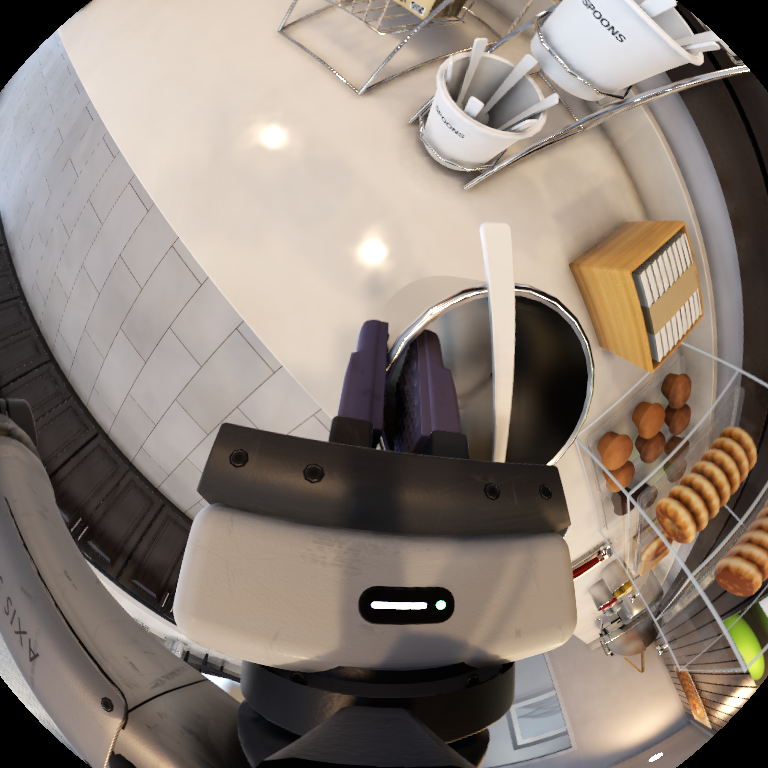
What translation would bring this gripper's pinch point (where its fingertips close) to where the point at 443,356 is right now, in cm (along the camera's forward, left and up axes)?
(8.7, -4.1, 0.9)

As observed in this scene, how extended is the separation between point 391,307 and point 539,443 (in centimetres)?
11.7

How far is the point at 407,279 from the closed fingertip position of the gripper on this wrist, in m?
0.237

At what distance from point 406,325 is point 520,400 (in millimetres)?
109

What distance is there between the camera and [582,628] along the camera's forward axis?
112.7cm

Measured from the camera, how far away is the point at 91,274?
1.036 m

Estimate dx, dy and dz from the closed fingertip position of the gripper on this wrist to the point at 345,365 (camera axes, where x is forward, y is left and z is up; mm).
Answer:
(246, 54, 12)

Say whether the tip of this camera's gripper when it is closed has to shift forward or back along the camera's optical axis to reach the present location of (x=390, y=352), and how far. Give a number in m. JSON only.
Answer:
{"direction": "back", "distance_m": 0.026}

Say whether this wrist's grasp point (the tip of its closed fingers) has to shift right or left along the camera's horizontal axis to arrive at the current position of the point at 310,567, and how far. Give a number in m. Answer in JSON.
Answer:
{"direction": "left", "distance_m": 0.018}

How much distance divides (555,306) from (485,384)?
13.0cm

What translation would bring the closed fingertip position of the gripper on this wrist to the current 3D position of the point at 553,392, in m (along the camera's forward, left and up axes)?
(0.015, -0.092, -0.017)

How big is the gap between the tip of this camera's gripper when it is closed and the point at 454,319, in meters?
0.097

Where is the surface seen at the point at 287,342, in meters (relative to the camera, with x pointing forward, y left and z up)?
(0.362, 0.125, 0.054)

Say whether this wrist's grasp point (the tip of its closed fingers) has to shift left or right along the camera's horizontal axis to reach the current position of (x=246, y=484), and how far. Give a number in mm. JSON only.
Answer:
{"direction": "left", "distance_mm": 34}

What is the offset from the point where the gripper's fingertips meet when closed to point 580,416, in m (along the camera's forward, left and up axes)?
(-0.010, -0.093, -0.028)

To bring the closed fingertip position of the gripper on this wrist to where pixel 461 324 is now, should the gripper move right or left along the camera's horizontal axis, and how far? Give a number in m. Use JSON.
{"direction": "right", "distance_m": 0.054}

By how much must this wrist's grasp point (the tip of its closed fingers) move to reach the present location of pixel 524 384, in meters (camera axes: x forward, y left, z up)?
(0.047, -0.089, -0.012)

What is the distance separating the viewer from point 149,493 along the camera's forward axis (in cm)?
151.0

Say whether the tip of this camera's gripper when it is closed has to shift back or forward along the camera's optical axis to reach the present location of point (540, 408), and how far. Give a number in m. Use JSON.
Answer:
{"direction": "forward", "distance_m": 0.024}

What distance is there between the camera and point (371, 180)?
11.29 inches
